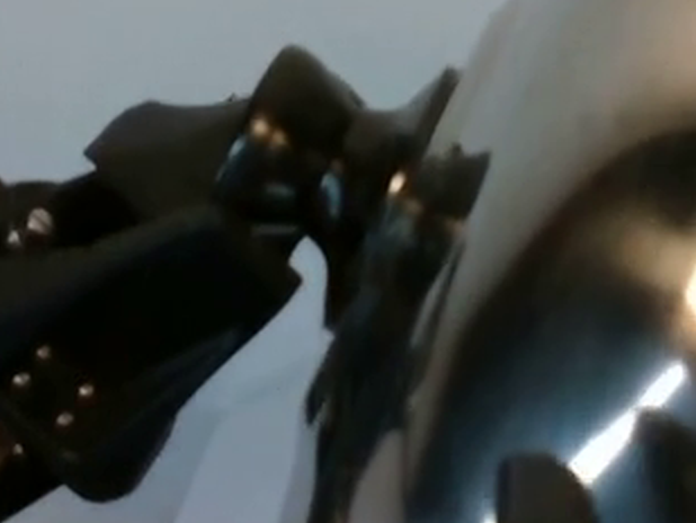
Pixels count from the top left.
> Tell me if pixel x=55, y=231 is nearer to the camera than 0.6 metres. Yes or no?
Yes.
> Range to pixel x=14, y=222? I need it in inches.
Approx. 12.0 inches.
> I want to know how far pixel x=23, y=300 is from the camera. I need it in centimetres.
Approx. 26.5 centimetres.
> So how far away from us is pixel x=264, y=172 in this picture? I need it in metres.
Approx. 0.276 metres.
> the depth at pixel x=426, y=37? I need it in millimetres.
Approx. 723 millimetres.
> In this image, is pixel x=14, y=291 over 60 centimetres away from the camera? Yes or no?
No.
